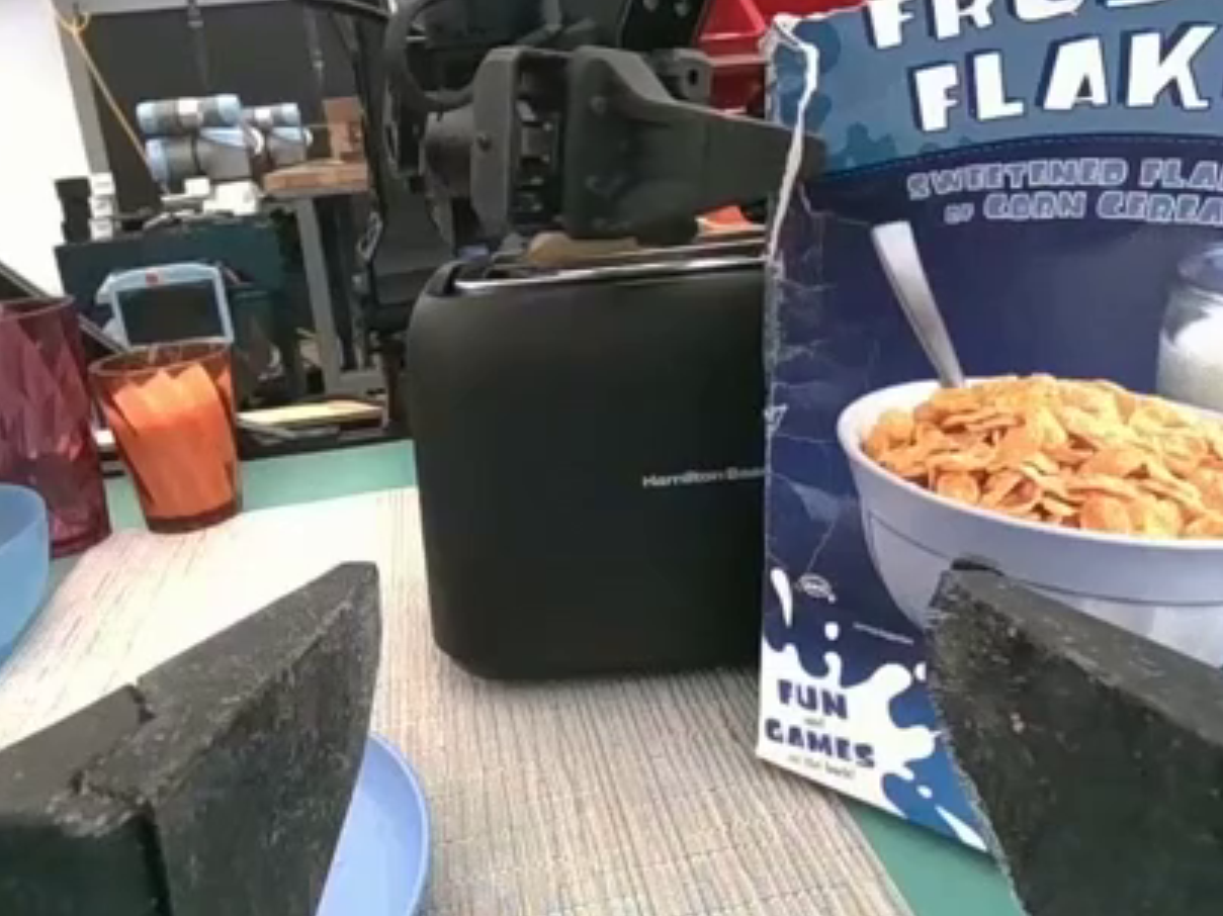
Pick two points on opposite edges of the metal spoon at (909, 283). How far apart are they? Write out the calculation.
Actual span ≈ 5.4 cm
Endpoints: (888, 225), (947, 388)
Span in pixels = √((947 - 888)² + (388 - 225)²) = 173 px
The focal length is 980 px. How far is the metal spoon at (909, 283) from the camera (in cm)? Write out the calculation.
Depth = focal length · actual span / span in pixels = 980 · 5.4 / 173 = 30.6 cm
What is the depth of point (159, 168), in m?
2.906
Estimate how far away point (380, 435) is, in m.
0.775
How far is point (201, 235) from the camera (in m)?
2.716
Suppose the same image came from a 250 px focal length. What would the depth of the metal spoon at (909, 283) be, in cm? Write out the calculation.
Depth = focal length · actual span / span in pixels = 250 · 5.4 / 173 = 7.8 cm
